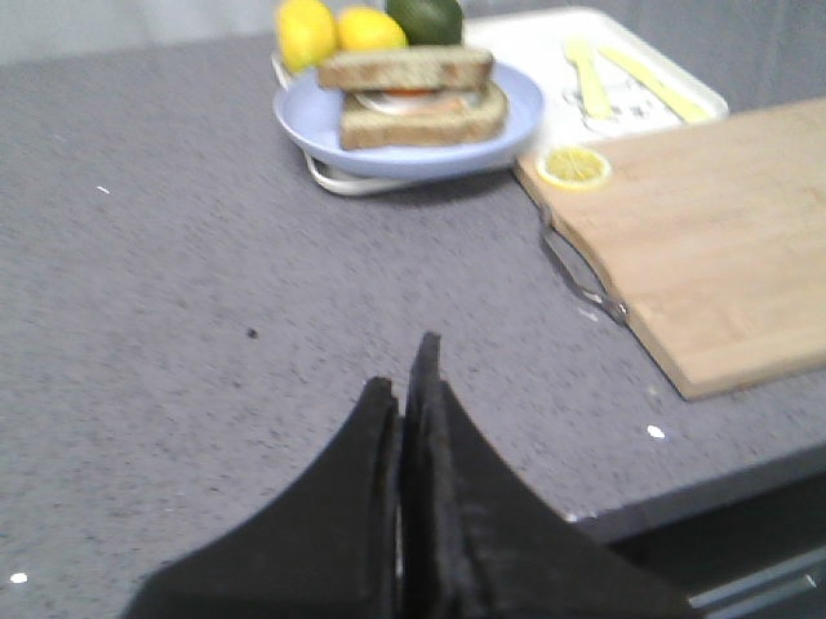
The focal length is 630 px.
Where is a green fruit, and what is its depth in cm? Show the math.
Location: (431, 22)
Endpoints: (398, 22), (462, 22)
Size in the image = 462 − 398 = 64 px
Actual size ≈ 6.6 cm
Distance from the camera = focal length × actual size ÷ size in the image = 630 × 6.6 ÷ 64 = 65.0 cm
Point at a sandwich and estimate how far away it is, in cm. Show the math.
Location: (420, 96)
Endpoints: (344, 102), (501, 90)
Size in the image = √((501 − 344)² + (102 − 90)²) = 157 px
Actual size ≈ 13.7 cm
Distance from the camera = focal length × actual size ÷ size in the image = 630 × 13.7 ÷ 157 = 55.0 cm
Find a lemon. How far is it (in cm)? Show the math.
Location: (305, 22)
Endpoints: (279, 38), (335, 29)
Size in the image = √((335 − 279)² + (38 − 29)²) = 57 px
Actual size ≈ 5.5 cm
Distance from the camera = focal length × actual size ÷ size in the image = 630 × 5.5 ÷ 57 = 60.8 cm
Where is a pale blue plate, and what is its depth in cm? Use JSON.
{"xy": [307, 110], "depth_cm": 55.4}
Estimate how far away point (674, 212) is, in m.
0.450
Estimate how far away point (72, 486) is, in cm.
31.8
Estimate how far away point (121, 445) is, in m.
0.335
